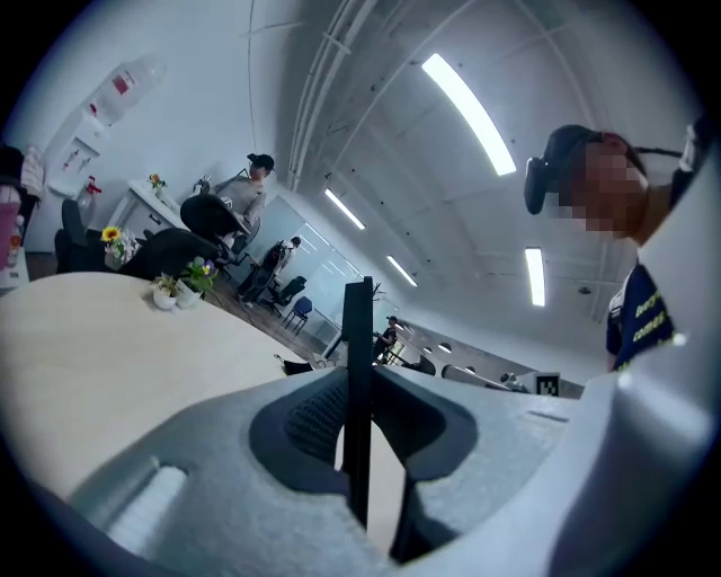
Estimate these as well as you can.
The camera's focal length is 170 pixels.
Estimate depth: pixel (x=389, y=219). In meters, please. Just the number.
4.27

Estimate depth: pixel (x=438, y=167). In meters, please. Just the number.
2.36

Estimate depth: pixel (x=353, y=271). In meters, please. Just the number.
5.05

Estimate depth: pixel (x=416, y=158). In meters, please. Just the number.
2.47

